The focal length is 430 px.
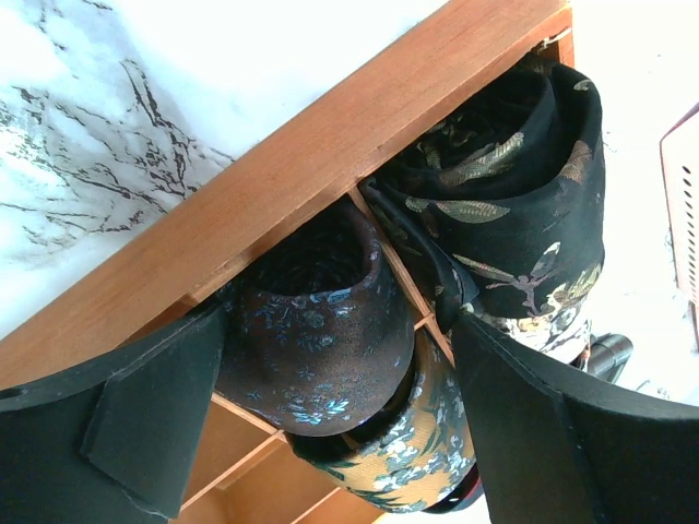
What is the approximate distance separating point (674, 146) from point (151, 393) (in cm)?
33.2

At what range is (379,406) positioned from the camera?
157 mm

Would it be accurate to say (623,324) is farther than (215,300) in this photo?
Yes

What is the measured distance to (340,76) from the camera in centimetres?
15.7

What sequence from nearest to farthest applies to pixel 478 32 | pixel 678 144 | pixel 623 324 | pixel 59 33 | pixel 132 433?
pixel 132 433
pixel 59 33
pixel 478 32
pixel 678 144
pixel 623 324

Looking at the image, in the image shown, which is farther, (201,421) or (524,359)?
(201,421)

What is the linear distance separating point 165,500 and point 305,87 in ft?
0.445

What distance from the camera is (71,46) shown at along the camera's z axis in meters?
0.120

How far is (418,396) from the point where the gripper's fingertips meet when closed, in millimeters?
54

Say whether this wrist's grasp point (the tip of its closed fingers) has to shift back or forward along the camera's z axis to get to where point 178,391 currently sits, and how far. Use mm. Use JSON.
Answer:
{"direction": "back", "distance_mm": 38}

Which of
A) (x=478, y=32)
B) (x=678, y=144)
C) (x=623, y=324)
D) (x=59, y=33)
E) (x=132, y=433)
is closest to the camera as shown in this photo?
(x=132, y=433)

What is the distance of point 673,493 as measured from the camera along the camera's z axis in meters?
0.050

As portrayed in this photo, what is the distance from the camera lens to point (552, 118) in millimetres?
131

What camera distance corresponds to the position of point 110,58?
0.412ft

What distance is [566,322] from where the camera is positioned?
7.57 inches

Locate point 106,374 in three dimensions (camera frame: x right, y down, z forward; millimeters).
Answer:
(-50, 22, 86)

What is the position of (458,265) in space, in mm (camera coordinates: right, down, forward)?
(36, 0, 144)

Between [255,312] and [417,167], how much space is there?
7.6cm

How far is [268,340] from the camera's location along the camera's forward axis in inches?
5.24

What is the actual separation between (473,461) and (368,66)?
18.9 centimetres

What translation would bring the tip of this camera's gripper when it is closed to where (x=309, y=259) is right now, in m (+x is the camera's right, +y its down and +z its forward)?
(-0.009, -0.022, 0.004)

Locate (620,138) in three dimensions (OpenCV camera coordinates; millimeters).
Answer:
(165, -80, 260)

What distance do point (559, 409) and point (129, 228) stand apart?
0.150 meters

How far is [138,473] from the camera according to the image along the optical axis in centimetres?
9.1

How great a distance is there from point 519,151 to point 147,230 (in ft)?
0.428

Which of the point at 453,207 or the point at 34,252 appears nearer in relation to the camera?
the point at 453,207

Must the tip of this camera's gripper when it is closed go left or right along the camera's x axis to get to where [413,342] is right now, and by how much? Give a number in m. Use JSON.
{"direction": "right", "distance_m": 0.031}
